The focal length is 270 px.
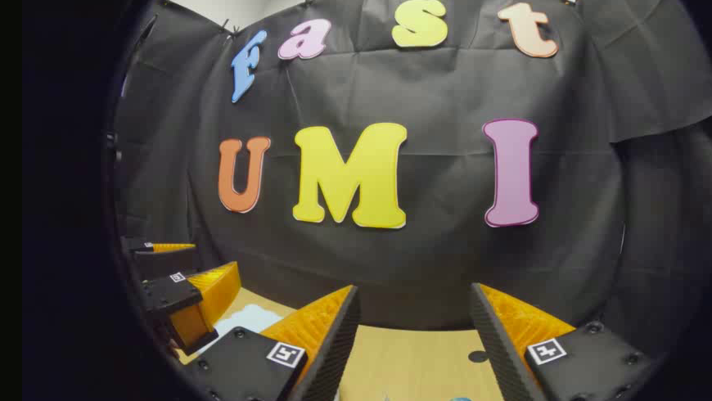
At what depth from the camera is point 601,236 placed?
1.763ft

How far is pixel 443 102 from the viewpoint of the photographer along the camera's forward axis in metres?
0.708

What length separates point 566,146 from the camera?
57.8 cm

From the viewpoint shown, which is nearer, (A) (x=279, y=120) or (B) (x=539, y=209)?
(B) (x=539, y=209)

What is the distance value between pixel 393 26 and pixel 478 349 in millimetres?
1214

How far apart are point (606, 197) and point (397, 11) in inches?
39.97

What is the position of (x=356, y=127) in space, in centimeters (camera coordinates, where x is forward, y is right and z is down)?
(80.8, -0.4, -25.7)

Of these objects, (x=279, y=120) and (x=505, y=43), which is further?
(x=279, y=120)

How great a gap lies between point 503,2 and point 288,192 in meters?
1.118

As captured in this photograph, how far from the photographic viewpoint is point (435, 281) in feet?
2.417

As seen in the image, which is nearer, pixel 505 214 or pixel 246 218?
pixel 505 214

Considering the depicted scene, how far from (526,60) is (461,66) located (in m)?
0.219

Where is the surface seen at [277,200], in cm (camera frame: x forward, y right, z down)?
(94.1, -28.6, -0.1)

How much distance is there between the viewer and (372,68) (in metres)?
0.792

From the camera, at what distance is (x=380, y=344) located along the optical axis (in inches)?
26.95

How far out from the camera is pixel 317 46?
0.883 metres

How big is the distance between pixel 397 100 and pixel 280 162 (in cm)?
46.9

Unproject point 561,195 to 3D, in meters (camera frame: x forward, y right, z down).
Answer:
(0.592, 0.568, -0.014)

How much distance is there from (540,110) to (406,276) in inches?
27.00

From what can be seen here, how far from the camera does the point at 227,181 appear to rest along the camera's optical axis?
3.463 ft

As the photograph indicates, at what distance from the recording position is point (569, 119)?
57.0 centimetres
